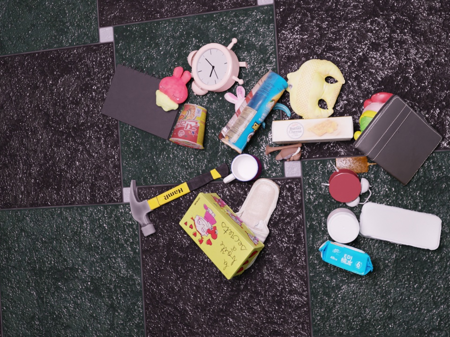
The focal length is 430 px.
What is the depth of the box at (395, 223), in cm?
113.6
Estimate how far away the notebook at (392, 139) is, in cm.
109.4
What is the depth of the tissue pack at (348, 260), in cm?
114.2
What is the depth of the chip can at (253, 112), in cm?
115.8
